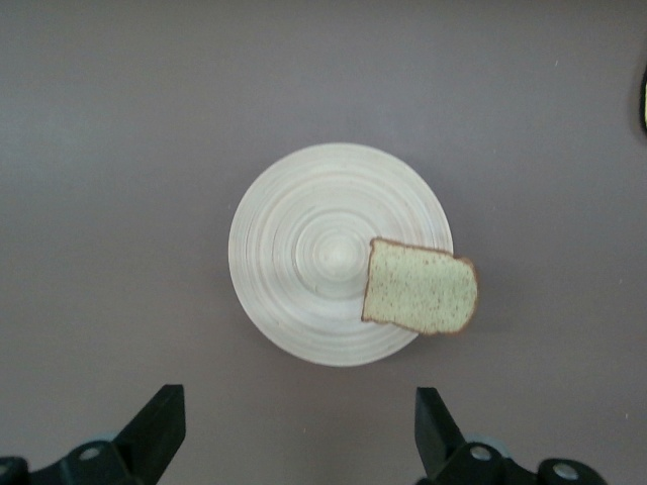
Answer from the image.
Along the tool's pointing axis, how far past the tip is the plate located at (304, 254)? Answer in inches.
~15.5 inches
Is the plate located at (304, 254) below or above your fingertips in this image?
above
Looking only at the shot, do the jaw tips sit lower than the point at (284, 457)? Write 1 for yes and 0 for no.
0
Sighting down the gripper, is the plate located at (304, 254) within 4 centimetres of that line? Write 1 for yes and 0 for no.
1
